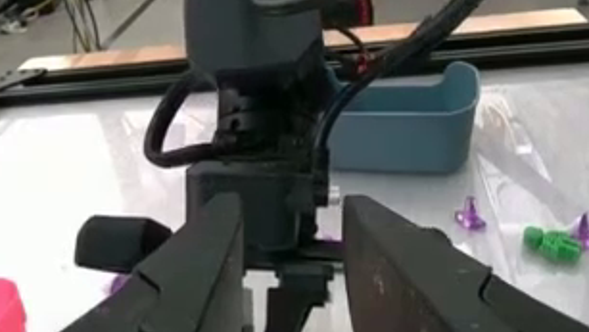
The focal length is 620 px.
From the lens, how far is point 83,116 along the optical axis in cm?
68.3

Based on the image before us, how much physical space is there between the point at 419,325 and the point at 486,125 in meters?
0.523

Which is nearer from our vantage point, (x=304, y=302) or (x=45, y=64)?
(x=304, y=302)

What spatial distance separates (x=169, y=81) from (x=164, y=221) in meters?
0.264

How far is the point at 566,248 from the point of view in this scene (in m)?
0.414

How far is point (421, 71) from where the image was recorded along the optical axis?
26.61 inches

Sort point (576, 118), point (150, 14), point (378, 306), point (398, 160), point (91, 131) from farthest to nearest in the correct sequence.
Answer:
point (150, 14), point (91, 131), point (576, 118), point (398, 160), point (378, 306)

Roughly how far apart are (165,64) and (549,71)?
432mm

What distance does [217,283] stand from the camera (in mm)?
74

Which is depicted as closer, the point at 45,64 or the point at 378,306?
the point at 378,306

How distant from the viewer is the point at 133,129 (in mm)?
641

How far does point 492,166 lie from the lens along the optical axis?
51.7 cm

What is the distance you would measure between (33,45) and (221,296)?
404.3 cm

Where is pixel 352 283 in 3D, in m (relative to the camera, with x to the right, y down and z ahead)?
(0.009, 0.018, 0.101)

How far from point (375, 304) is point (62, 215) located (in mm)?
476

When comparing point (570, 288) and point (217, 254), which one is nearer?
point (217, 254)

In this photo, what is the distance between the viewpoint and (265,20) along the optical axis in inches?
10.18

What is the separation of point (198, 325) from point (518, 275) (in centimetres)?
37.8

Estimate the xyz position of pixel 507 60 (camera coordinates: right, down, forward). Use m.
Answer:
(0.223, -0.113, 0.673)

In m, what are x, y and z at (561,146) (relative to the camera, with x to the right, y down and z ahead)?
(0.217, -0.017, 0.530)

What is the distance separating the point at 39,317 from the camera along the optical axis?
41.4cm

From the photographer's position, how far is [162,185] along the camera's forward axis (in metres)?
0.541

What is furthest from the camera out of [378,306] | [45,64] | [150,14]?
[150,14]
